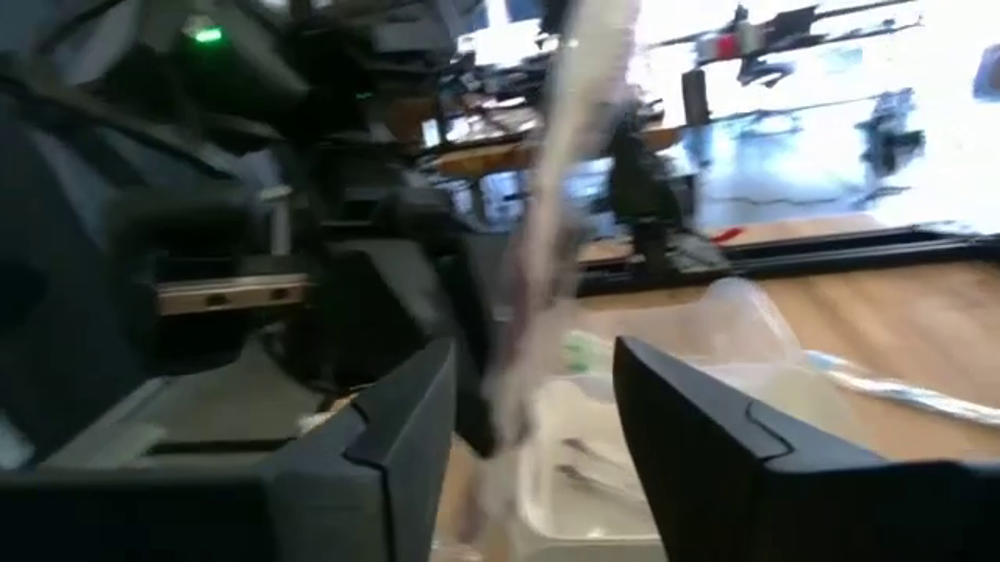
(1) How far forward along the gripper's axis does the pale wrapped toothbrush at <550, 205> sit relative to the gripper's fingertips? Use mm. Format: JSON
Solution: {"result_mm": 29}
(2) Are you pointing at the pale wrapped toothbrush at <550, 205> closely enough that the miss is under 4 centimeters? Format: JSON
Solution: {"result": true}
